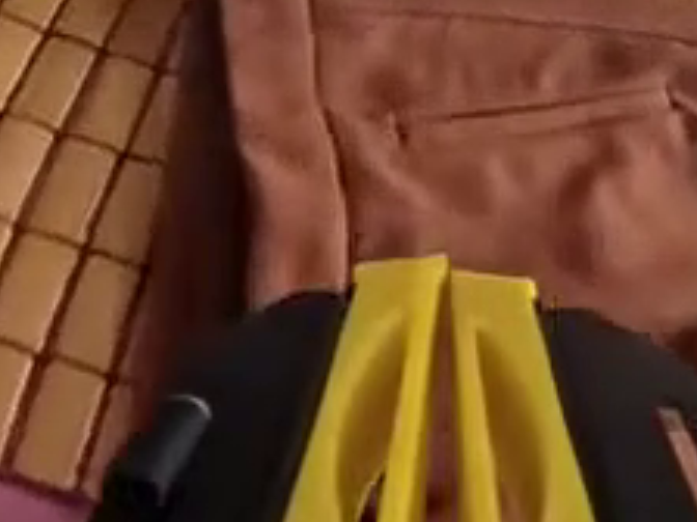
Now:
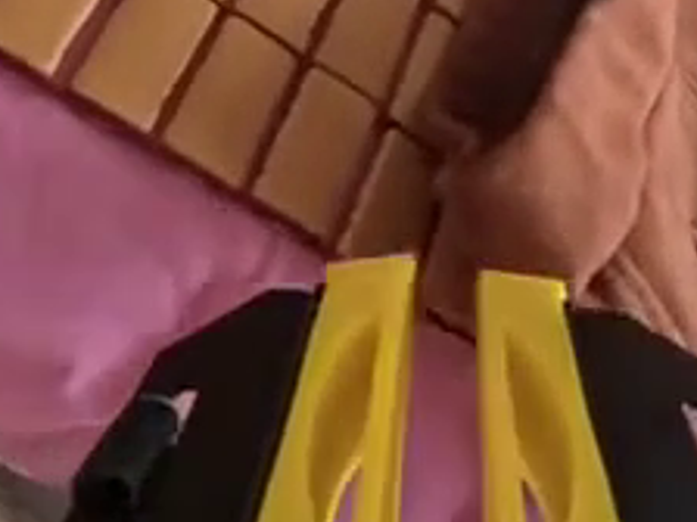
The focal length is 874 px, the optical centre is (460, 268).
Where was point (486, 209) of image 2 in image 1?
hidden
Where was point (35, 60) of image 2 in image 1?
out of view
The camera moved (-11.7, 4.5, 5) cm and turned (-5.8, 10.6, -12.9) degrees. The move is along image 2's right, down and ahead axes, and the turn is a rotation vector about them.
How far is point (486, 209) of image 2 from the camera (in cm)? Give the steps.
In image 1: hidden, so can't triangulate
Estimated depth: about 21.9 cm
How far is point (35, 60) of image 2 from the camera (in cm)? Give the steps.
In image 1: out of view, so can't triangulate
Estimated depth: about 18.8 cm
